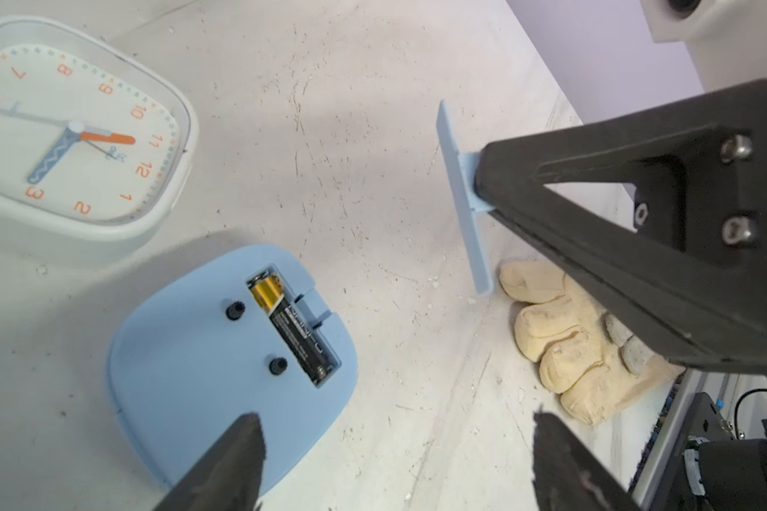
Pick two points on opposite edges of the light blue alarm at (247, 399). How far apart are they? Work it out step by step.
Physical span ~ 8.8 cm
Edge pixels: (168, 284), (294, 466)
Span in the image = sqrt((294 - 168)**2 + (466 - 284)**2) = 221 px
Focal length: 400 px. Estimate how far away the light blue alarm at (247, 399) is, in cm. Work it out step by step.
Depth = focal length * physical span / span in the image = 400 * 8.8 / 221 = 15.9 cm
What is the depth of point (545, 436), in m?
0.091
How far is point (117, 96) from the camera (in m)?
0.195
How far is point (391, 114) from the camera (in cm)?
35.8
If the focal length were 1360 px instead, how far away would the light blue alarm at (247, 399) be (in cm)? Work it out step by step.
Depth = focal length * physical span / span in the image = 1360 * 8.8 / 221 = 54.2 cm
